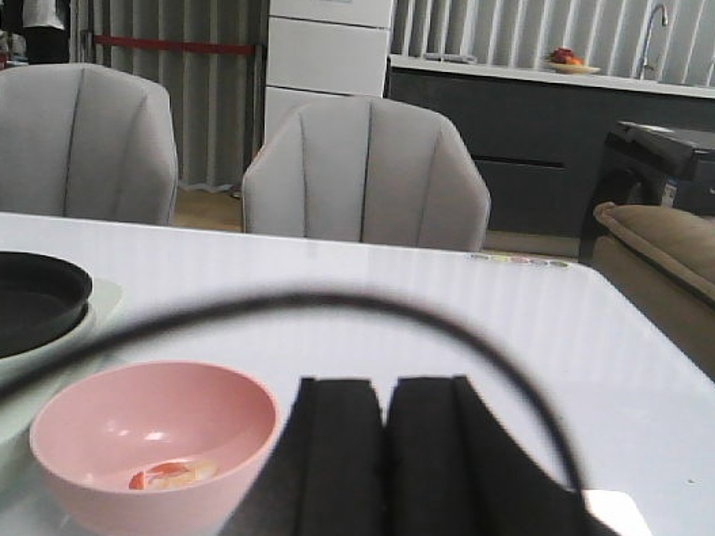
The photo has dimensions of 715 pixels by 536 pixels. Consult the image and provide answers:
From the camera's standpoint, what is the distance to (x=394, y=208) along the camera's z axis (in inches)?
54.14

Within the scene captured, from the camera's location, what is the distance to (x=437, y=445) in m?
0.098

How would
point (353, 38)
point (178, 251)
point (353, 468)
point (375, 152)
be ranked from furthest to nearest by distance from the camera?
point (353, 38), point (375, 152), point (178, 251), point (353, 468)

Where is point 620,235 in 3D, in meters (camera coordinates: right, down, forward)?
(0.662, -0.082, 1.671)

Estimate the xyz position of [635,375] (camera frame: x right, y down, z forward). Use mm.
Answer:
(262, 101, 631)

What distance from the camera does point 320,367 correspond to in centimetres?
58.9

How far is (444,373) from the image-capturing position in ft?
2.015

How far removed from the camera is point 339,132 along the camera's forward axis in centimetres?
137.7

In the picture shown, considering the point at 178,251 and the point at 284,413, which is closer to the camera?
the point at 284,413

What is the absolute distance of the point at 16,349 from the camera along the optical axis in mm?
442

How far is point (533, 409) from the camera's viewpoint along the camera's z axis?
0.555m

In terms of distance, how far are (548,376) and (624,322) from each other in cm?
19.5

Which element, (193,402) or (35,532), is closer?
(35,532)

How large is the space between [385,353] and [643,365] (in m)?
0.254

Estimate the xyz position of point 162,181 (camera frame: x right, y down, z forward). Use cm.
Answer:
(-36.3, -16.2, 125.1)

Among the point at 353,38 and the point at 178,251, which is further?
the point at 353,38

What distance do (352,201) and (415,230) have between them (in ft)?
0.479

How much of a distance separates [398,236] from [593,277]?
21.43 inches

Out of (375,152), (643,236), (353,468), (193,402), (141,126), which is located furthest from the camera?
(643,236)

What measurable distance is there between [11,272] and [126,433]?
8.29 inches

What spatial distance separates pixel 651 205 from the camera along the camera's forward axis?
187.3 cm

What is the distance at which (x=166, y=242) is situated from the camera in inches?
34.10

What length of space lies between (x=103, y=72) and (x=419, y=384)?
1.440 m
